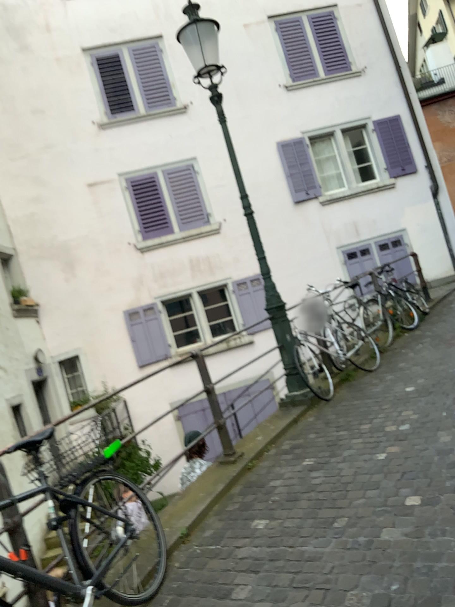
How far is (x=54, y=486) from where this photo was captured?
2480 millimetres

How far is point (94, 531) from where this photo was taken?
8.44 feet

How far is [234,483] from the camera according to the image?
12.2ft

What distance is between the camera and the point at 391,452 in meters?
3.46

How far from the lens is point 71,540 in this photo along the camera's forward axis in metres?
2.36

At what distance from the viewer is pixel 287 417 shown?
4945 millimetres

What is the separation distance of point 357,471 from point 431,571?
3.63ft

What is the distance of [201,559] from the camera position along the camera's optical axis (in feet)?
9.32

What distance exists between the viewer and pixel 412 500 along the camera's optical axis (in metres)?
2.80

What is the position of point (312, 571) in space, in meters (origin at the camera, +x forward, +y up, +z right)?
(2.44, -1.29, 0.41)

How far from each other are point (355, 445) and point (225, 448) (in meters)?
1.09

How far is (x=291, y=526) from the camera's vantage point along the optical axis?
2.89 m

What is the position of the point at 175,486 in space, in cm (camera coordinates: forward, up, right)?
(392, -142, -41)

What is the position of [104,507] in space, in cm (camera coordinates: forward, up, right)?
(269, -109, -66)
